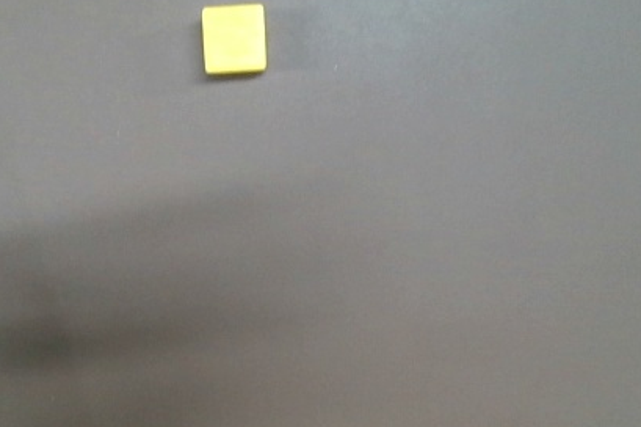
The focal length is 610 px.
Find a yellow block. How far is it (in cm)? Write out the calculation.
Location: (232, 29)
Edge pixels: (232, 5), (235, 72)
Apparent span = √((235 - 232)² + (72 - 5)²) = 67 px
Real span ≈ 5.2 cm
Depth = focal length · real span / apparent span = 610 · 5.2 / 67 = 47.3 cm
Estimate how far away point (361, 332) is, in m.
0.61
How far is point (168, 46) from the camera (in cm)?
53.6
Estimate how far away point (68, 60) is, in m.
0.54
